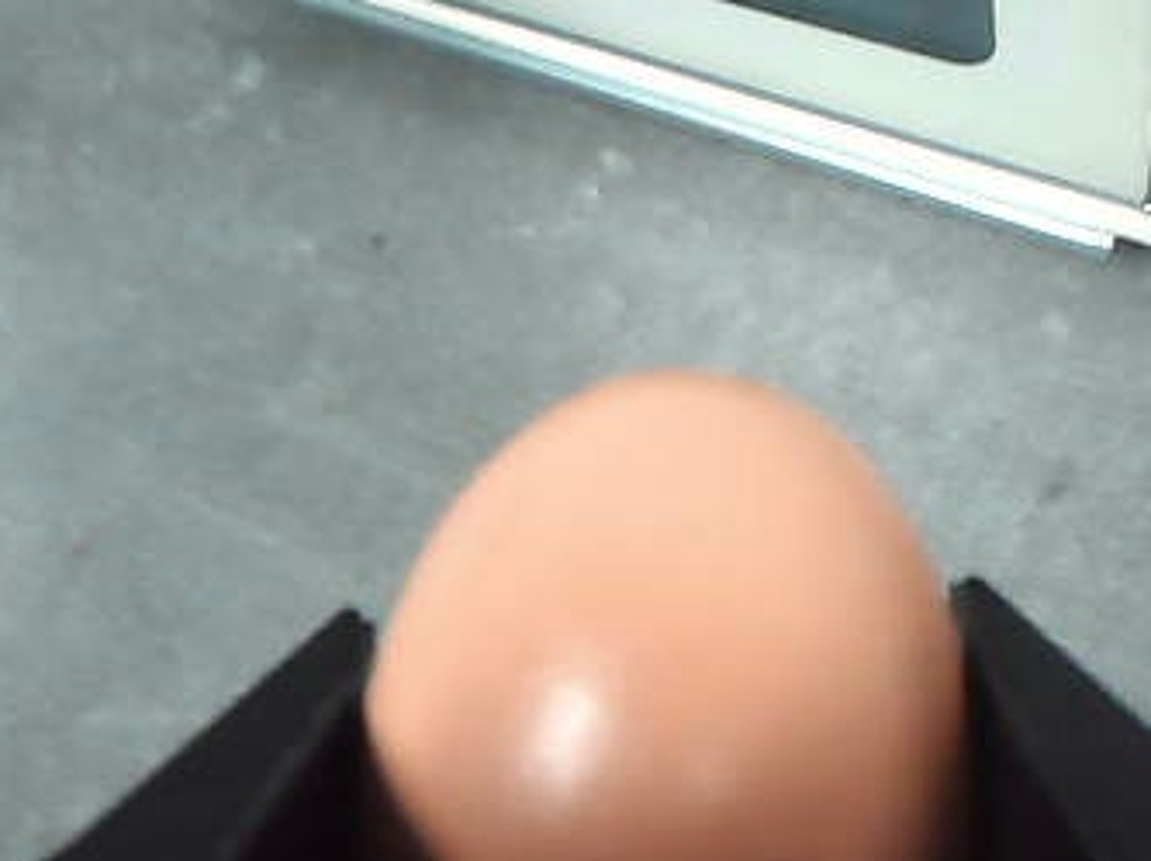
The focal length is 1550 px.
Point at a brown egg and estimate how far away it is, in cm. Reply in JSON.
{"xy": [668, 689], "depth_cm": 8.7}
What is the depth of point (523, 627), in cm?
9.1
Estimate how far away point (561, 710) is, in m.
0.087
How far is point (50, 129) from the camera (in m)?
0.477
